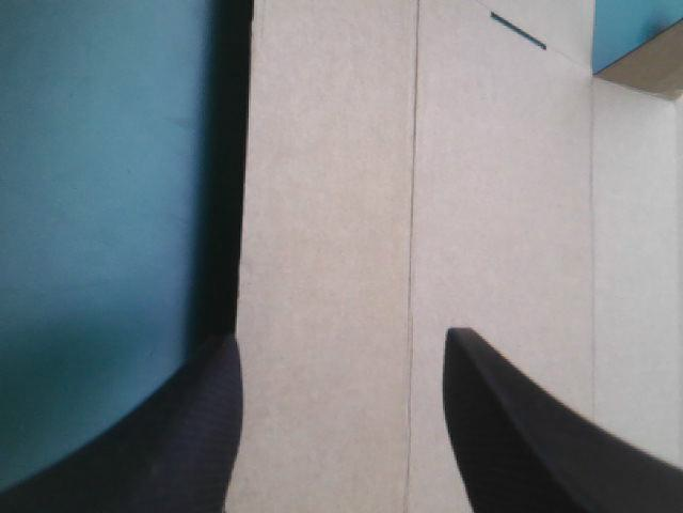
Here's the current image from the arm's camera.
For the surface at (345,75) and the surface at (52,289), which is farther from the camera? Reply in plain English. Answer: Comparing how far the surface at (345,75) and the surface at (52,289) are from the camera, the farther is the surface at (345,75).
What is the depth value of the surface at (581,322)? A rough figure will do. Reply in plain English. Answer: Measured from the camera, the surface at (581,322) is 34 centimeters away.
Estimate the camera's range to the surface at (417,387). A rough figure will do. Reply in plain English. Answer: The depth of the surface at (417,387) is 24 centimeters.
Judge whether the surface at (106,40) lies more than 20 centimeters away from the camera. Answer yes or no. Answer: No
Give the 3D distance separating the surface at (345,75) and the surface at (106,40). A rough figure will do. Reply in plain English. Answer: The vector from the surface at (345,75) to the surface at (106,40) has a length of 10 centimeters.
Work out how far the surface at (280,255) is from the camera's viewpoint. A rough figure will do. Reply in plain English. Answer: The estimated depth of the surface at (280,255) from the camera is 20 centimeters.
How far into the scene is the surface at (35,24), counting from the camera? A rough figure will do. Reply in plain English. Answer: From the lens, the surface at (35,24) is about 15 centimeters away.
